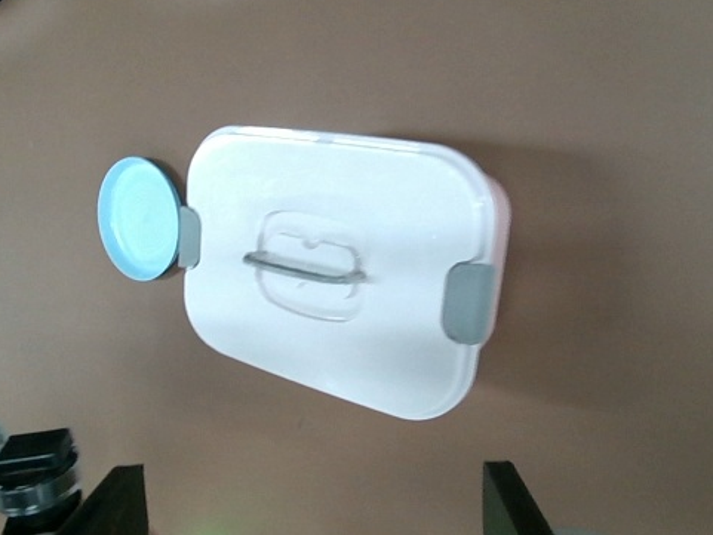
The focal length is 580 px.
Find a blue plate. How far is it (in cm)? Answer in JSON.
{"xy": [138, 203], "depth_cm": 85.9}
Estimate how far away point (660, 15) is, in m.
0.488
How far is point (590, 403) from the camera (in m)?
0.565
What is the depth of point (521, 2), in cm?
54.6
